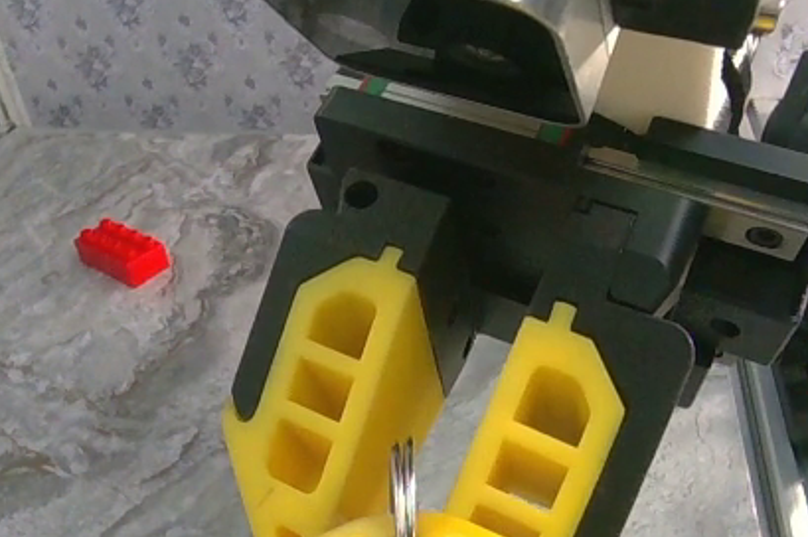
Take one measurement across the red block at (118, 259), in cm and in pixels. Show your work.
Actual span: about 3.4 cm
Edges: (111, 275), (133, 231)
Span in the image = sqrt((133 - 111)^2 + (275 - 231)^2) = 49 px
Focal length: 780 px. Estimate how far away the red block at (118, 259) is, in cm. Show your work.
Depth = focal length * actual span / span in the image = 780 * 3.4 / 49 = 54.1 cm
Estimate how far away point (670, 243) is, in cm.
12.1
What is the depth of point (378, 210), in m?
0.136
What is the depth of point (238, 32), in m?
0.747
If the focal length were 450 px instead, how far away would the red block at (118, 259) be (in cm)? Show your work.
Depth = focal length * actual span / span in the image = 450 * 3.4 / 49 = 31.2 cm
